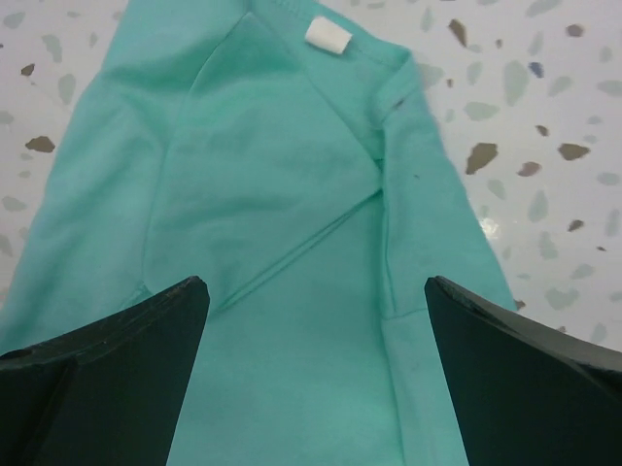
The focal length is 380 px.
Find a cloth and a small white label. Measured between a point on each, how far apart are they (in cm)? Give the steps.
Cloth: at (262, 164), depth ≈ 24.7 cm
Small white label: at (325, 34), depth ≈ 23.5 cm
Gap across the image ≈ 8.8 cm
Depth gap = 24.7 - 23.5 = 1.2 cm
Straight-line distance = √(gap across the image² + depth gap²) = √(8.8² + 1.2²) = 8.9 cm
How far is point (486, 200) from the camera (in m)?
0.246
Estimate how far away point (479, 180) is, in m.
0.245
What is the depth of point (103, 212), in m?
0.253
